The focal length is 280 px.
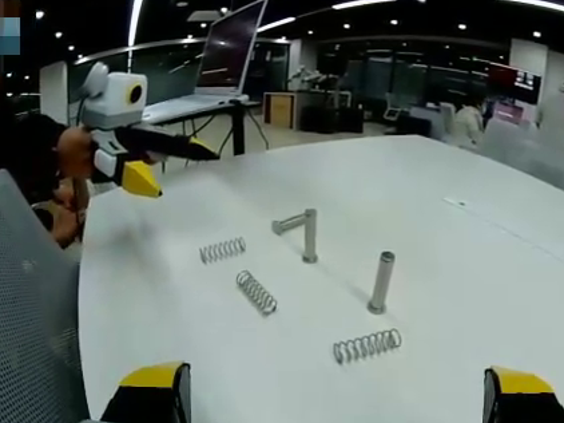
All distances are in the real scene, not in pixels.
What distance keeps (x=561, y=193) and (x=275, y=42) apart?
603.1 cm

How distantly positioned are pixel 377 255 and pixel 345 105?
524.3cm

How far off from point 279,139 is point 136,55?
12.716ft

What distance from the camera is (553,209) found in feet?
1.488

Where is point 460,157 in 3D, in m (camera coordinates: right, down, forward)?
(0.578, -0.199, 0.793)

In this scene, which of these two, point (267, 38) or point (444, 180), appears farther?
point (267, 38)

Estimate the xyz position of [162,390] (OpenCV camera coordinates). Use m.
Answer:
(-0.040, 0.053, 0.070)

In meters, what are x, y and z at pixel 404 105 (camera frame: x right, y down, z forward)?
(2.173, -2.053, 4.664)

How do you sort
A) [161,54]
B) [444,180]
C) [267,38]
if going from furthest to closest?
[267,38]
[161,54]
[444,180]

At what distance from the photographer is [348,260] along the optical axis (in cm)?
30.1

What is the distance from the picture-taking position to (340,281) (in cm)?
26.9

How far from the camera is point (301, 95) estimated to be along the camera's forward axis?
4781 mm

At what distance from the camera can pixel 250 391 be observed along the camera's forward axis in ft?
0.543

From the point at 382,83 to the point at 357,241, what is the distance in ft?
18.106

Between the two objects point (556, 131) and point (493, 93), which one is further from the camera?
point (493, 93)

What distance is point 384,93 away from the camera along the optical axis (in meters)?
4.916

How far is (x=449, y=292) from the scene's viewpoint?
241 mm

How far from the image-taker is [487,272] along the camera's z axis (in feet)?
0.866

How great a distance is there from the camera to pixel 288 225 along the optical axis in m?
0.365

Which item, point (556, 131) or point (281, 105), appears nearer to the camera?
point (556, 131)

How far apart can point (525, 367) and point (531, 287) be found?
0.136 meters

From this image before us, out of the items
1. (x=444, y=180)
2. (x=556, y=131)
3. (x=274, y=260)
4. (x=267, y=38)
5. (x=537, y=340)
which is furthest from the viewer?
(x=267, y=38)

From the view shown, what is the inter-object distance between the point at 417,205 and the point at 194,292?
1.209 feet
